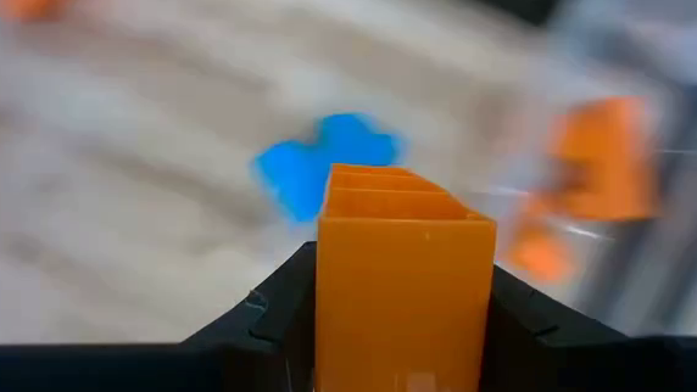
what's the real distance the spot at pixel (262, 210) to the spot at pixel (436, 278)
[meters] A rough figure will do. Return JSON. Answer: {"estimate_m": 0.29}
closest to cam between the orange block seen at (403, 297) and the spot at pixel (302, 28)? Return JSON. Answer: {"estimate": "orange block seen at (403, 297)"}
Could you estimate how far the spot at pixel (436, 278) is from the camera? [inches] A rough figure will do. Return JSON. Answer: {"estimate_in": 3}
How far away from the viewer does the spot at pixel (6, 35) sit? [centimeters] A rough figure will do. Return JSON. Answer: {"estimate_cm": 33}
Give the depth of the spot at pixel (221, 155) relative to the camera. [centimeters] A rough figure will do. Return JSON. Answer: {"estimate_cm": 34}
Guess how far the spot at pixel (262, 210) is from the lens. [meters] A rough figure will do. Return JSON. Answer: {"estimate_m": 0.35}
